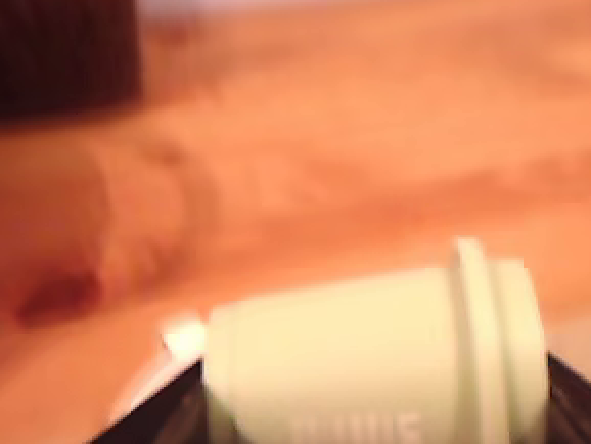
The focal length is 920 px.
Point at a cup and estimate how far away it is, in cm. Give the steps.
Location: (401, 379)
Endpoints: (205, 373), (547, 373)
Apparent size = 547 - 205 = 342 px
Physical size: about 4.2 cm
Distance = focal length * physical size / apparent size = 920 * 4.2 / 342 = 11.3 cm
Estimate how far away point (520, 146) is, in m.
0.487
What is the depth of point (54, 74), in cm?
46.1
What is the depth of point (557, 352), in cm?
37.0
